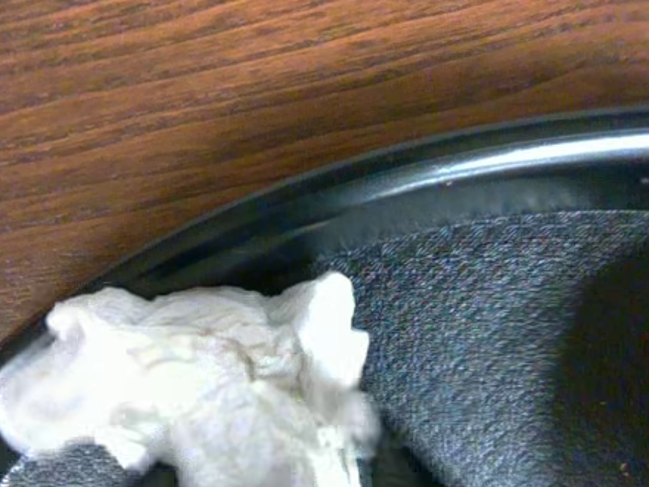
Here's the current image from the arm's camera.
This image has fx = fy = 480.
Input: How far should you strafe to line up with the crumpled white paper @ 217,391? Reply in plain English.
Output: Roughly 11 mm to the left.
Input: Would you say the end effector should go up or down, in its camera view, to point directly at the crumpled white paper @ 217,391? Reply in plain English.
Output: Looks like up.
